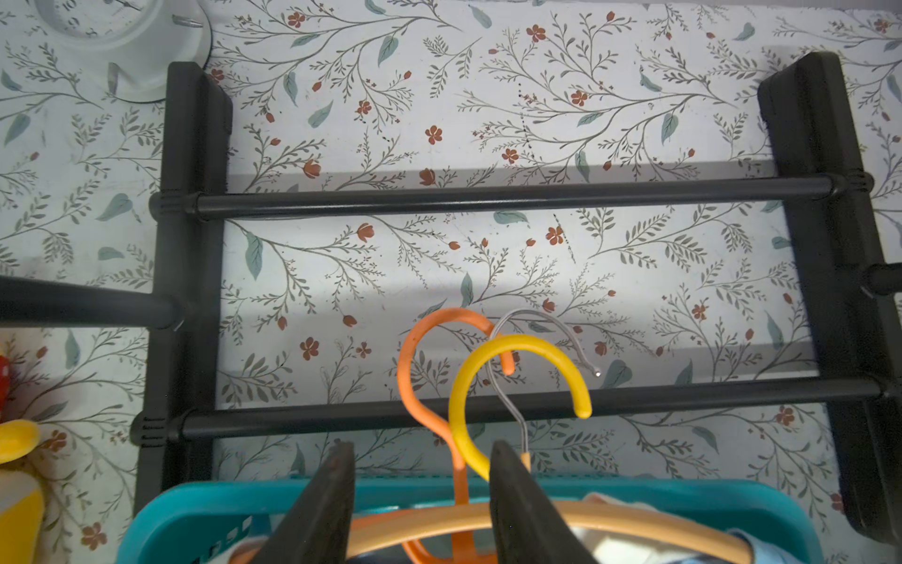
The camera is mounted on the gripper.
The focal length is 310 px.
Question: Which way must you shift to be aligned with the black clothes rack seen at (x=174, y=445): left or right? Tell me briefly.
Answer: Looks like left.

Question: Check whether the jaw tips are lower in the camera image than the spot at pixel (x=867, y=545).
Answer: No.

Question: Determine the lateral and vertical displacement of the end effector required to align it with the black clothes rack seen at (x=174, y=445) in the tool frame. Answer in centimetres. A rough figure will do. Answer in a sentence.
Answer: Move the gripper 18 centimeters to the left and 11 centimeters down.

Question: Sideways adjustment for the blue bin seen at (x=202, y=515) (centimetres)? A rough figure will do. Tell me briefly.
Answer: Best guess: 11 centimeters to the left.

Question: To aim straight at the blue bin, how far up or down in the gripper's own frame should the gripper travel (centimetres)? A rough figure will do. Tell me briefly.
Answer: Roughly 8 centimeters down.

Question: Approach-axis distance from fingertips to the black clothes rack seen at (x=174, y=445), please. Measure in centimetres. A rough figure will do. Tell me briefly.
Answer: About 9 centimeters along the axis.

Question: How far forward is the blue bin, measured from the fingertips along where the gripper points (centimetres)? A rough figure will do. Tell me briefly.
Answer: 3 centimeters ahead.

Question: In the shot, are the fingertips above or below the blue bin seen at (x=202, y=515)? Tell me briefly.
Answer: The fingertips appear above the blue bin seen at (x=202, y=515) in the shot.

